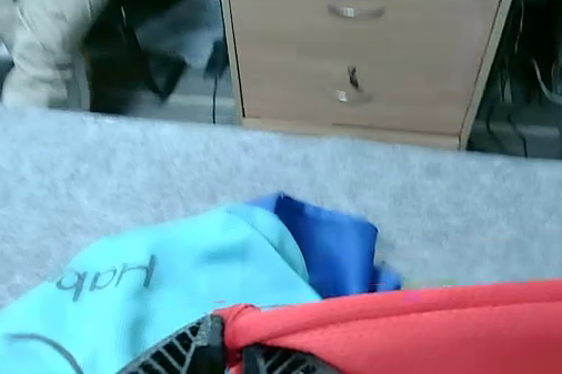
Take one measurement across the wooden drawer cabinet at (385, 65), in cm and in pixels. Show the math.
Real size ≈ 44.8 cm
Endpoints: (238, 65), (482, 65)
Size in pixels = 482 − 238 = 244 px
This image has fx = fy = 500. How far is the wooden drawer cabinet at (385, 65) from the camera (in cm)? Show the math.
Depth = focal length × real size / size in pixels = 500 × 44.8 / 244 = 91.8 cm
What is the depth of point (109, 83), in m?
1.426
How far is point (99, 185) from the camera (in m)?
0.418
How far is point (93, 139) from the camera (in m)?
0.456
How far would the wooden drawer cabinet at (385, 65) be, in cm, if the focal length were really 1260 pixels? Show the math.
Depth = focal length × real size / size in pixels = 1260 × 44.8 / 244 = 231.3 cm
